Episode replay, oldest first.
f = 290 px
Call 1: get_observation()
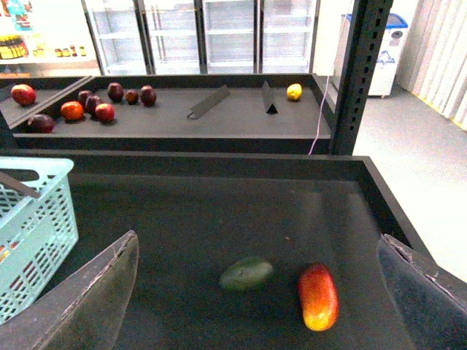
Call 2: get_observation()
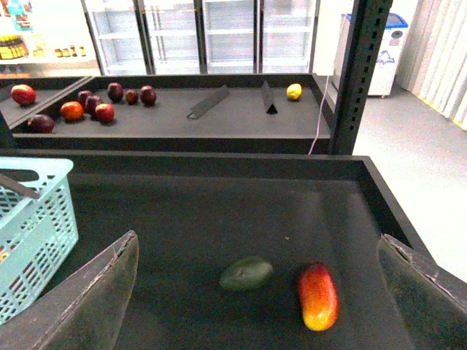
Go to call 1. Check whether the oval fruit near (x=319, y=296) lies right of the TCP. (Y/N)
Y.
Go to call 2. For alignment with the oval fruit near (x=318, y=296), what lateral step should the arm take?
Right 12.6cm.
